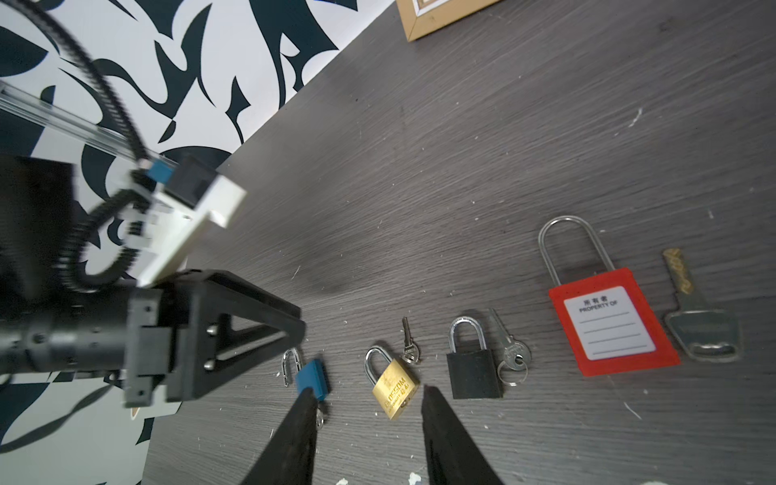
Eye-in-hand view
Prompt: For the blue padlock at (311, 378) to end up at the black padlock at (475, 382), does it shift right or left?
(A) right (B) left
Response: A

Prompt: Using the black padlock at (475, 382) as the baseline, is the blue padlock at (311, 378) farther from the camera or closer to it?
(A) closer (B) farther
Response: B

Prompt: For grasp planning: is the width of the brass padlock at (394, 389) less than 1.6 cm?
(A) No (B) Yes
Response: A

